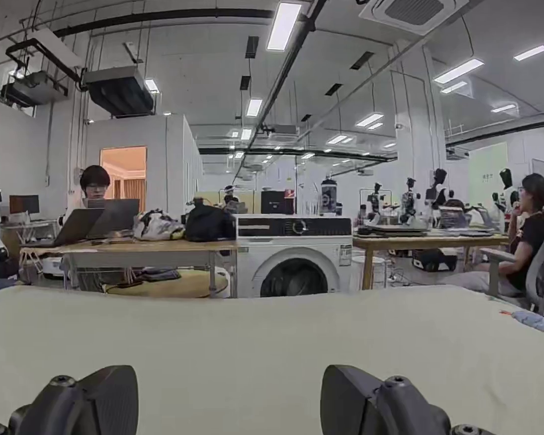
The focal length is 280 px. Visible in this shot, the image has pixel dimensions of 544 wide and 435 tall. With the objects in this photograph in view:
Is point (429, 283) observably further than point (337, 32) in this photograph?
No

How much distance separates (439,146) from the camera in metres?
6.133

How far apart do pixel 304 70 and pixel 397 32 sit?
3.186 meters

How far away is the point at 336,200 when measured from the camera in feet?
4.798

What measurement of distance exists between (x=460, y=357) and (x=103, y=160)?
275.40 inches

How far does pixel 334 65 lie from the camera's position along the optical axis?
24.943 ft

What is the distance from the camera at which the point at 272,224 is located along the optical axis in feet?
4.323

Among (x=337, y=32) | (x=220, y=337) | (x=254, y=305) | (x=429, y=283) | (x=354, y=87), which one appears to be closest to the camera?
(x=220, y=337)

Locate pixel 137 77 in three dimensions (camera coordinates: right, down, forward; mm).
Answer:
(-2395, -2690, 4451)

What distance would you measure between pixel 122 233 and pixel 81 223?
236 millimetres

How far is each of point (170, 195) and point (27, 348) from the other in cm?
585.8

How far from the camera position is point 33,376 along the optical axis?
0.328 metres

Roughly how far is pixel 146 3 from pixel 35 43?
88.13 inches

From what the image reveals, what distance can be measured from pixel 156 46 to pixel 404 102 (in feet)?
20.432

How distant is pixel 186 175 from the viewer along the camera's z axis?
21.314 ft

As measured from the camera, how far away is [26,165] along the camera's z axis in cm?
406.3

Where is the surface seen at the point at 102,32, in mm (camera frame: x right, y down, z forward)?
(-3547, -4297, 4651)

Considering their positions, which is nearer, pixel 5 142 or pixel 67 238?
pixel 67 238

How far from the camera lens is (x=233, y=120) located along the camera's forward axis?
8.469 m

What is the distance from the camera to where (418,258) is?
13.316 ft

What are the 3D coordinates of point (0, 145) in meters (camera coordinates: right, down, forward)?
(-4.748, -1.466, 3.312)

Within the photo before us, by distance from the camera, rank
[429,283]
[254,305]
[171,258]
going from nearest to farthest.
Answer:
[254,305]
[171,258]
[429,283]

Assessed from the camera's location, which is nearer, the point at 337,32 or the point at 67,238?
the point at 67,238
